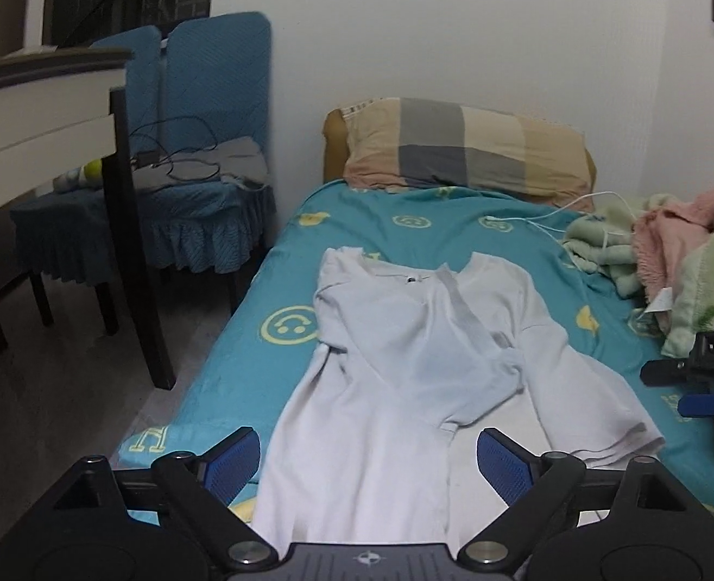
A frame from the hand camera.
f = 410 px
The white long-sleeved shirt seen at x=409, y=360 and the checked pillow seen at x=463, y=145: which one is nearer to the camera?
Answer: The nearer one is the white long-sleeved shirt.
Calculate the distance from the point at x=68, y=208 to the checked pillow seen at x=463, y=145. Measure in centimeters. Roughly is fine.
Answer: Around 106 centimeters.
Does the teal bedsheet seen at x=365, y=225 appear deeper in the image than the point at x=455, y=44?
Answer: no
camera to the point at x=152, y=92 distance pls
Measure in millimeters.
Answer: The point at x=152, y=92 sits about 1100 millimeters away.
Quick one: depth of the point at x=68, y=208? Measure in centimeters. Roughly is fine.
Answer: The camera is 87 centimeters from the point at x=68, y=208.
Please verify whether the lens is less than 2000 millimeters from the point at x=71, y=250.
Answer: yes
